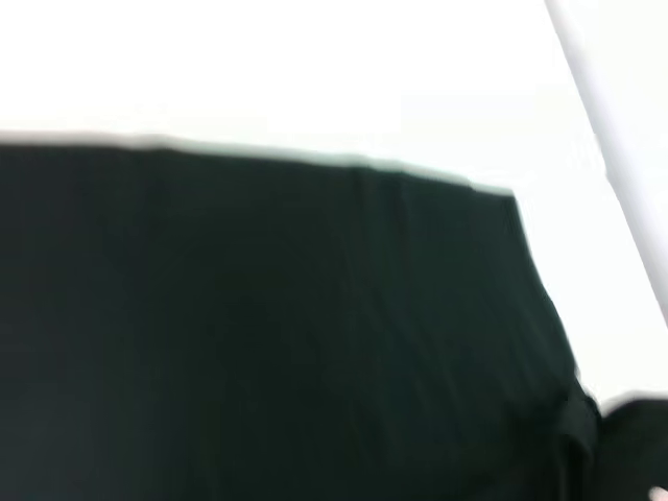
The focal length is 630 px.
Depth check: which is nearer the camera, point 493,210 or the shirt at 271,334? The shirt at 271,334.
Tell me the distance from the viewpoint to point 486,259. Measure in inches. 21.5 inches.
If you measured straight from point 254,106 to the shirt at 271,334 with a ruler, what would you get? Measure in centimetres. 15.0 centimetres.
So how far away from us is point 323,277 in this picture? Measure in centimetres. 38.5 centimetres.
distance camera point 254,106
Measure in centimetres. 40.2 centimetres.
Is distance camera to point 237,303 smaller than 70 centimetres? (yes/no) Yes.
